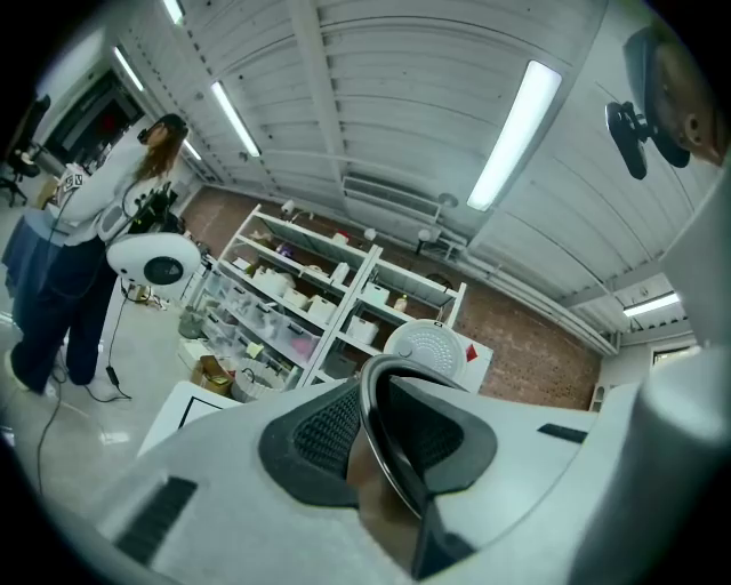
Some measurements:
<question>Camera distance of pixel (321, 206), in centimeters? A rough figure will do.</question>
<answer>272 centimeters</answer>
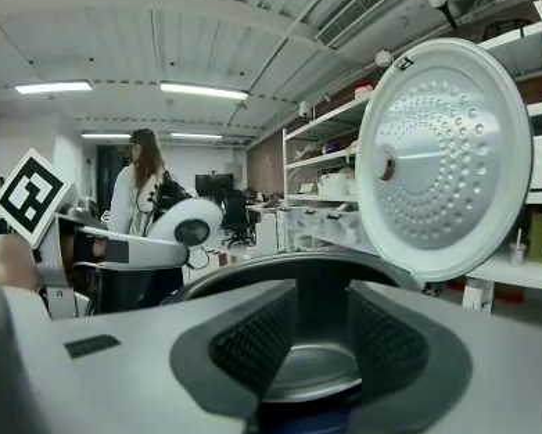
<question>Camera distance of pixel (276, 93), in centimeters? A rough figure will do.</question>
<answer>337 centimeters</answer>
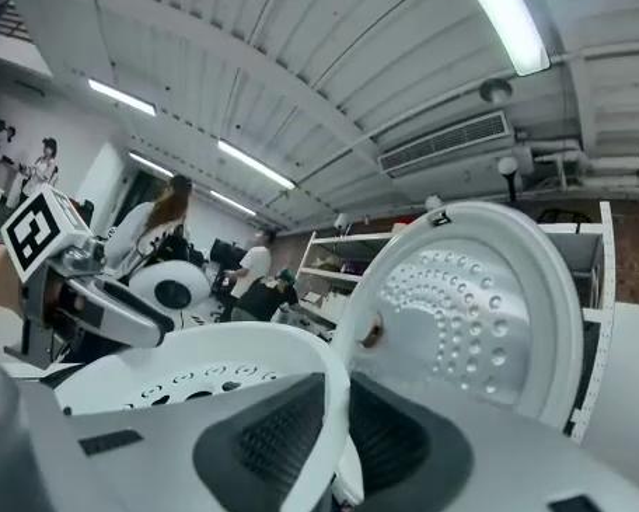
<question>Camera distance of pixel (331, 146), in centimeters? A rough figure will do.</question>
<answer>244 centimeters</answer>
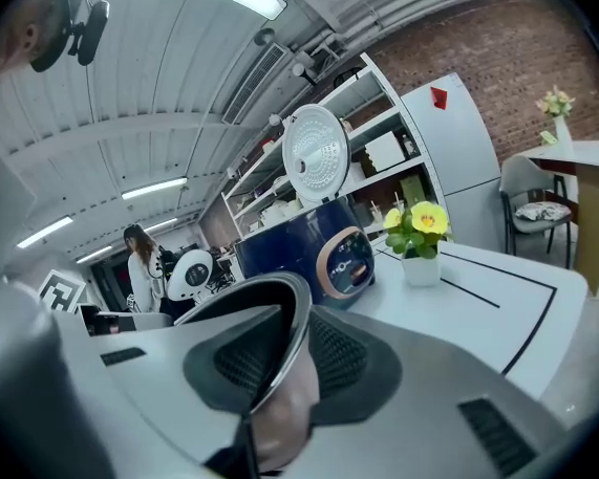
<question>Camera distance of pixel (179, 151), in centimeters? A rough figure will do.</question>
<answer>207 centimeters</answer>
